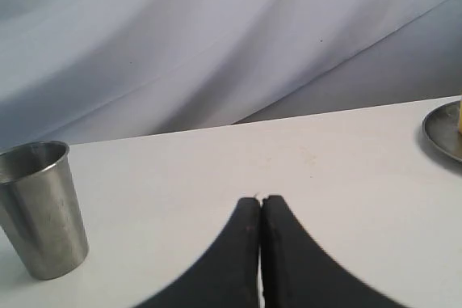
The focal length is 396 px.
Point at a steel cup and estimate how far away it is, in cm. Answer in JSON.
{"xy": [44, 206], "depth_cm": 36.0}
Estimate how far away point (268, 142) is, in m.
0.62
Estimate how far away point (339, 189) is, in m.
0.48
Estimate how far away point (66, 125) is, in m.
0.79
